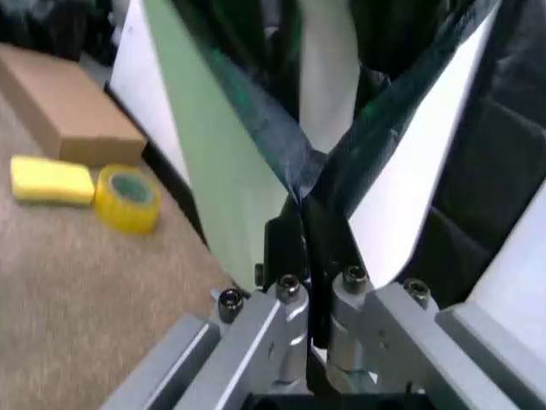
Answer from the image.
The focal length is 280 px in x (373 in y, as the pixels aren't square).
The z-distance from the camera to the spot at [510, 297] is 14.5 inches.
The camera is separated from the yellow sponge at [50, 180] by 18.2 inches.
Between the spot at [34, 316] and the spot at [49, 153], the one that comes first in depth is the spot at [34, 316].
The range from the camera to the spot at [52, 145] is 20.6 inches.
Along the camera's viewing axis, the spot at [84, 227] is 18.4 inches out.
